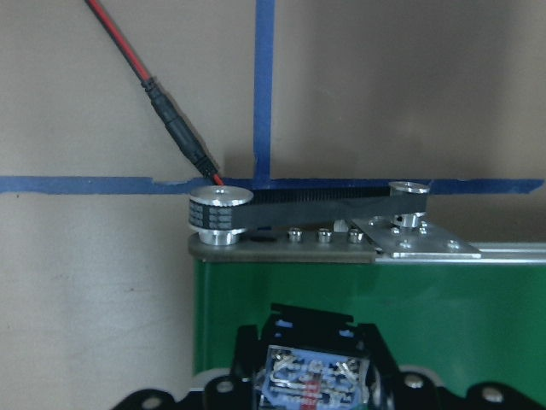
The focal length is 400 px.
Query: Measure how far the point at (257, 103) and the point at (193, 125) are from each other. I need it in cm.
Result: My estimate is 3.8 cm.
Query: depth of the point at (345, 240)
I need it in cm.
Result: Somewhere near 18.2 cm.
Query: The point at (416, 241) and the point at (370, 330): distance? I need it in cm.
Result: Best guess: 6.3 cm.
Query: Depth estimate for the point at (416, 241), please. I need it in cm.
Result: Estimated at 19.3 cm.
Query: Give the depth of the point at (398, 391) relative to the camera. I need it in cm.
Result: Maybe 10.9 cm.
